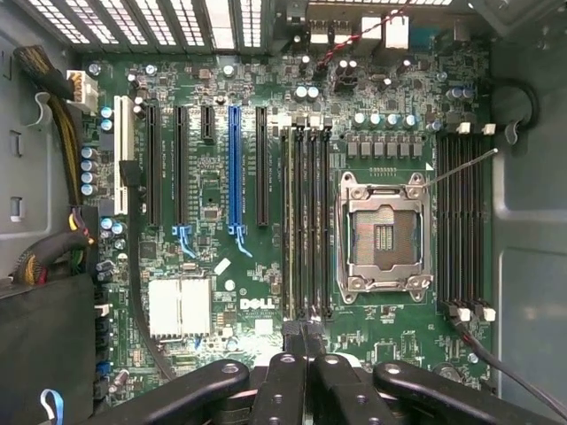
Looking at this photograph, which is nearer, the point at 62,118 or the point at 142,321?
the point at 62,118

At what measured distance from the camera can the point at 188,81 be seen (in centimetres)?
26.6

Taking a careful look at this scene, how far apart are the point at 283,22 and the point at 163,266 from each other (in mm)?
202

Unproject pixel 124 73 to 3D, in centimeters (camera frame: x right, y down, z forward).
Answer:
(-12.0, -10.9, 26.2)

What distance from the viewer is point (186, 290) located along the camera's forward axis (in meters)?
0.258

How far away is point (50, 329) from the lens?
18.8 centimetres

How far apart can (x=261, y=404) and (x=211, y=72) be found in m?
0.247

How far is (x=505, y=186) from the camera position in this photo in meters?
0.275

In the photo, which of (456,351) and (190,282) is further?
(456,351)

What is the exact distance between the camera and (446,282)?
27.7cm

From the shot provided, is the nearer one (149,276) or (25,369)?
(25,369)

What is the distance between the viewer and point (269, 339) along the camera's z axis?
269 millimetres

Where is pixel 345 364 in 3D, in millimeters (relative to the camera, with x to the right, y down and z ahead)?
(19, 46, 108)

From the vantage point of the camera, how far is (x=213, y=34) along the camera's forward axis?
240 millimetres

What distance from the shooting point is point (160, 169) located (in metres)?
0.264

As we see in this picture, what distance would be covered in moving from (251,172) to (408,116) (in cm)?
12.9

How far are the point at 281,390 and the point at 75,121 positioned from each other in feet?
0.806

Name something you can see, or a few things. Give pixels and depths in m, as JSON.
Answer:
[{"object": "processor socket", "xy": [385, 235], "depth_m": 0.274}]
